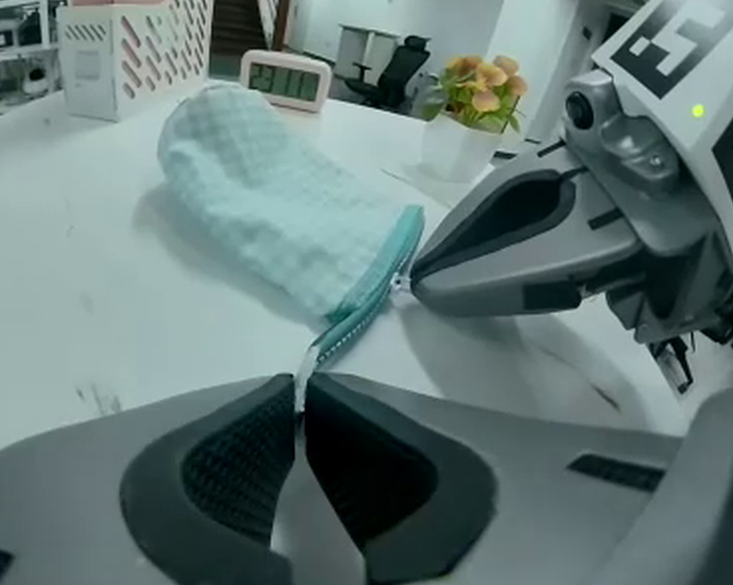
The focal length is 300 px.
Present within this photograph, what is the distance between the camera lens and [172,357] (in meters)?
0.11

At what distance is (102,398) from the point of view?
8.5cm

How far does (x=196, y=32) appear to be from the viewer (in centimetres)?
28.6

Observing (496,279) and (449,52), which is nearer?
(496,279)

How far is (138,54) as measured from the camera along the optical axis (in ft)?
0.64

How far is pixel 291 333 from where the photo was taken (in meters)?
0.14

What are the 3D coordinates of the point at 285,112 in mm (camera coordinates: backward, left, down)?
(-365, 108, -256)

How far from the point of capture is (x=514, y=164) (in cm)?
16.1

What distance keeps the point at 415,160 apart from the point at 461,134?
0.264 ft

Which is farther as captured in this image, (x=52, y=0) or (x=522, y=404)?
(x=52, y=0)

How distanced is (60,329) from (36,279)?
38 mm

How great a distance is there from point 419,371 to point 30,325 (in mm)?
179

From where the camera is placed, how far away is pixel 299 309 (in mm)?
146

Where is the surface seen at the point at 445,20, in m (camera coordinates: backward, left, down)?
(-2.462, -1.027, -2.830)

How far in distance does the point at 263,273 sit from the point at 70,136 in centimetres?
26.8

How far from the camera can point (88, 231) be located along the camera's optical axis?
0.12 metres

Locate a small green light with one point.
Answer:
(696, 110)

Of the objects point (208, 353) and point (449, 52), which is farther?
point (449, 52)
